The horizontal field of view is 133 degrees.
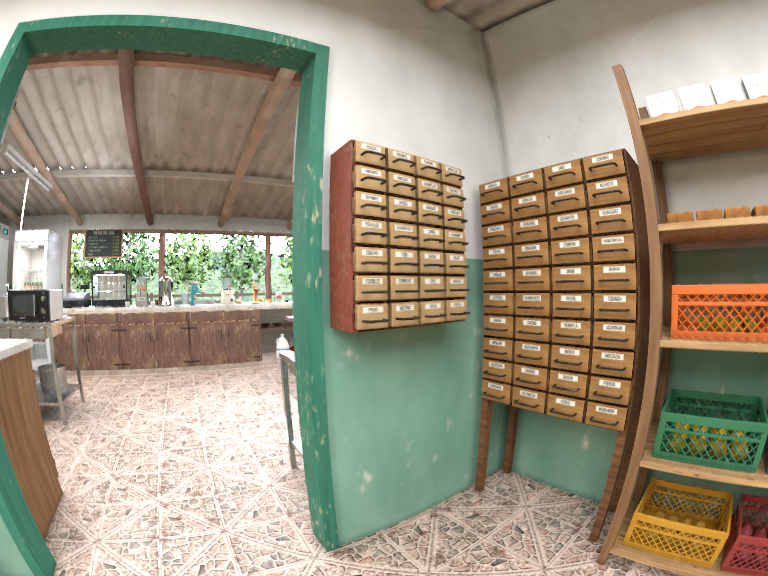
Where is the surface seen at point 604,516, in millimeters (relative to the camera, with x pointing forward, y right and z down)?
(915, 911, 944)

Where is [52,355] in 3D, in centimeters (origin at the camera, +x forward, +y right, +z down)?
(167.0, -269.1, 54.8)

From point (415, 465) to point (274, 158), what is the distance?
3307mm

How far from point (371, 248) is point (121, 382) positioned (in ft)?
13.165

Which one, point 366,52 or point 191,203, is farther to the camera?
point 191,203

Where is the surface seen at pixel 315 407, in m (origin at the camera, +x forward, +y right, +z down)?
(1.080, -0.238, 0.415)

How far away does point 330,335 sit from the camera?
3.713ft

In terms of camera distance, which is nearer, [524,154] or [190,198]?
[524,154]

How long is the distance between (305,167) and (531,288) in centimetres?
101.3

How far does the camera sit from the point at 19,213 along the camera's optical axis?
264.3 centimetres

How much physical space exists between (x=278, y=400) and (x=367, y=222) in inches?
104.87

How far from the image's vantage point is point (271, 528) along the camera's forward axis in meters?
1.195

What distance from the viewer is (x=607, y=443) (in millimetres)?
1213

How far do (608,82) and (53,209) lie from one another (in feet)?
20.278

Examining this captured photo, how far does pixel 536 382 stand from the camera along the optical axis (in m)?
1.232

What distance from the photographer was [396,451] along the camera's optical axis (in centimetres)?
128.7

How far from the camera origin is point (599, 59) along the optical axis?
1142 millimetres

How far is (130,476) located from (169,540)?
2.293 ft

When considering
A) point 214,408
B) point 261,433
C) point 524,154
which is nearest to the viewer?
point 524,154

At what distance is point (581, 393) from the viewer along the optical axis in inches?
42.59

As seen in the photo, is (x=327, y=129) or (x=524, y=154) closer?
(x=327, y=129)

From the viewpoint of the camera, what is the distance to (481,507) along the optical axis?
1.361m

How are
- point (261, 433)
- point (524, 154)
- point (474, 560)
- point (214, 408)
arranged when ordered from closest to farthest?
1. point (474, 560)
2. point (524, 154)
3. point (261, 433)
4. point (214, 408)
